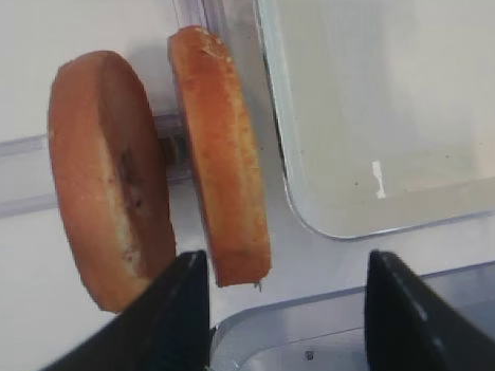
Q: If the arm reached for the image centre instead of the empty tray at (433, 60), which way would it be off from the empty tray at (433, 60), left or right?
A: left
Q: If the camera swivels sideways, in which direction, left or right, is the bun halves at (159, 177) lost before it is ever centred?
A: right
